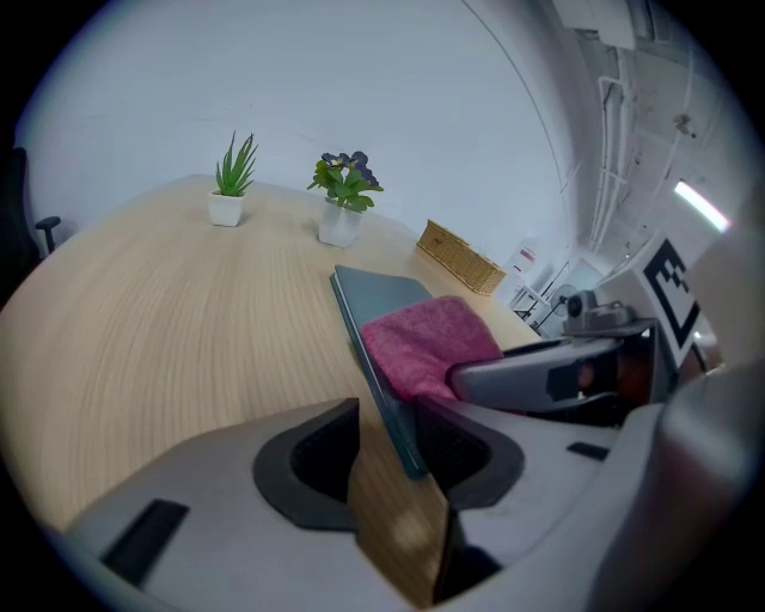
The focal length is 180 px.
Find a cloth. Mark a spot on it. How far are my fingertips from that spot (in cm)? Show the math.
Where the fingertips would meet: at (396, 388), depth ≈ 11.0 cm
Cloth: at (415, 343), depth ≈ 11.8 cm
Ahead = object depth - fingertip depth = 11.8 - 11.0 = 0.8 cm
Right of the fingertips ≈ 1.3 cm
Down from the fingertips ≈ -2.8 cm
Straight-line distance = √(ahead² + right² + down²) = √(0.8² + 1.3² + (-2.8)²) = 3.2 cm
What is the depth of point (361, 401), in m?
0.118
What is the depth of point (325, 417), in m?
0.072
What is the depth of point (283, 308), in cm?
15.2
